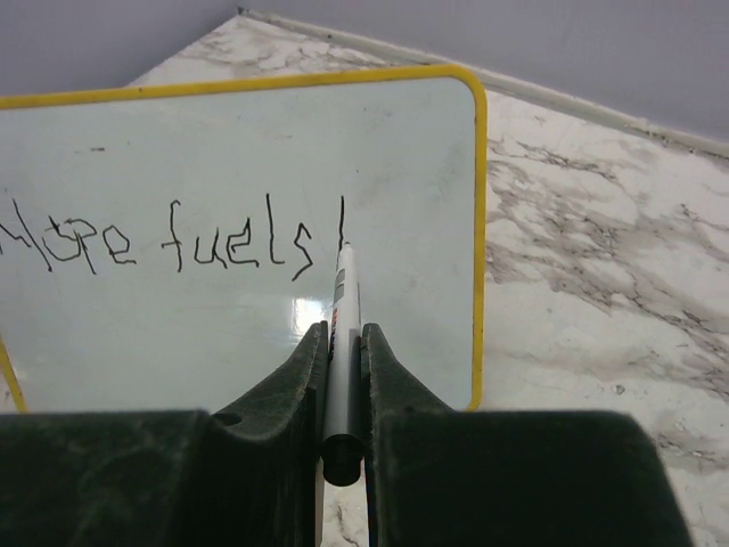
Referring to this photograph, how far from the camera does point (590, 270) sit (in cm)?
36.9

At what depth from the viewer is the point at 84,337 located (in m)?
0.269

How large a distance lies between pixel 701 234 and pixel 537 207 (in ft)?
0.457

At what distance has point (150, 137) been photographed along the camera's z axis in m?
0.233

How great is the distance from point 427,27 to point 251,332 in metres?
0.479

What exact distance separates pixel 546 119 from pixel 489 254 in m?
0.205

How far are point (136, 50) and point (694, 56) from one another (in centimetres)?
66.4

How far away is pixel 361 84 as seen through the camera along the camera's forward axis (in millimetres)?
223

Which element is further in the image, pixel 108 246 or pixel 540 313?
pixel 540 313

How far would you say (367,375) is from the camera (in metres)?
0.099

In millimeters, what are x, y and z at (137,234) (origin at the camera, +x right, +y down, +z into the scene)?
(-130, -24, 249)

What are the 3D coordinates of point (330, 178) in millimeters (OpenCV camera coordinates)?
(-20, -52, 238)

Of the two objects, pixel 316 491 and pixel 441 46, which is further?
pixel 441 46

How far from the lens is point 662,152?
44.6 centimetres

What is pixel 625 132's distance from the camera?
18.46 inches

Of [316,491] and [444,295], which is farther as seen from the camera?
[444,295]

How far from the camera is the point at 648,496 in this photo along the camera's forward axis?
0.031 metres

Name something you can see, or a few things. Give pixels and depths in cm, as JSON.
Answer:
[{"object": "whiteboard", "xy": [411, 171], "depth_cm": 23.6}, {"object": "marker", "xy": [344, 299], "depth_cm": 16.3}]
